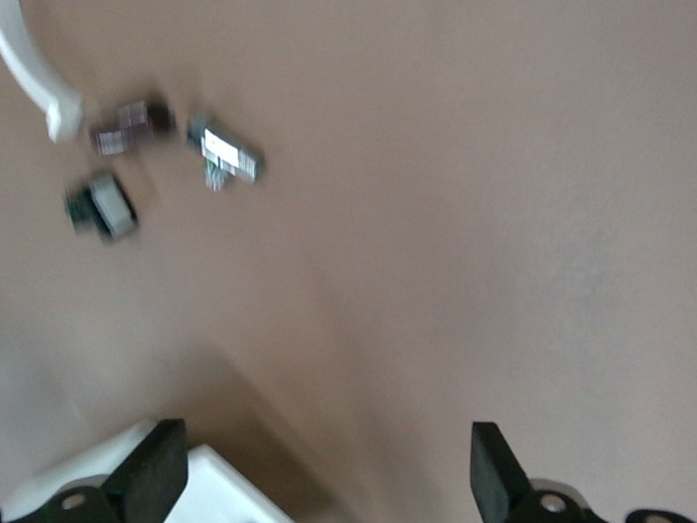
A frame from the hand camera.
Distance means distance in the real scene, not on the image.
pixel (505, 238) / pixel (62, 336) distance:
49.3 centimeters.
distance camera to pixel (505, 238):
34.9 centimeters.
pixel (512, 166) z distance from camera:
32.3 centimeters.
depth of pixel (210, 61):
34.6 centimeters.
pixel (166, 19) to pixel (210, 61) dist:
4.1 centimeters.
